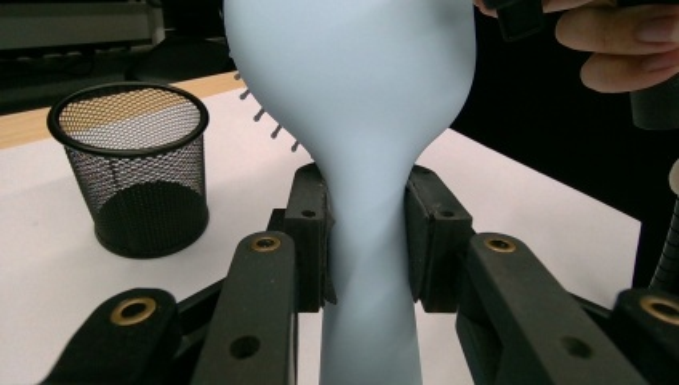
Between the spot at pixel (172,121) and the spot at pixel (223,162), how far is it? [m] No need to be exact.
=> About 0.10 m.
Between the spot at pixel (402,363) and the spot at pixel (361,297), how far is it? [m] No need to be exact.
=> About 0.02 m.
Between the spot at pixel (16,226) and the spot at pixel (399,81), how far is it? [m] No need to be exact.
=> About 0.31 m.
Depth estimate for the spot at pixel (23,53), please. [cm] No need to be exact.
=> It's about 161 cm away.
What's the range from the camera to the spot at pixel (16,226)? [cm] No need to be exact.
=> Roughly 25 cm from the viewpoint.
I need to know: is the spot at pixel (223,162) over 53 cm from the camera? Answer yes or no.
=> No
